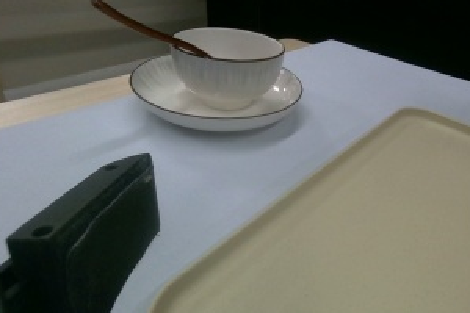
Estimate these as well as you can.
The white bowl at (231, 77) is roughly 10.2 cm across.
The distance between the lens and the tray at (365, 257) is 21.8 cm.
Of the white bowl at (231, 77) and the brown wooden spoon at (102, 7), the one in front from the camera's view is the brown wooden spoon.
